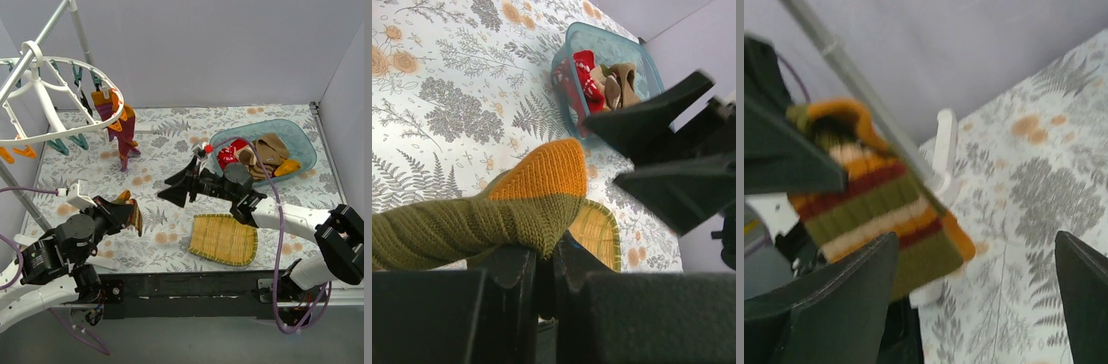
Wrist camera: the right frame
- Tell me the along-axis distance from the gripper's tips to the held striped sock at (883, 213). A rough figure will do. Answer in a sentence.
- To be level with the held striped sock at (883, 213), the gripper must still advance 0.05 m.
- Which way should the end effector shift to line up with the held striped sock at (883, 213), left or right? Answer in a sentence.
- To reach the held striped sock at (883, 213), the hand has to go left.
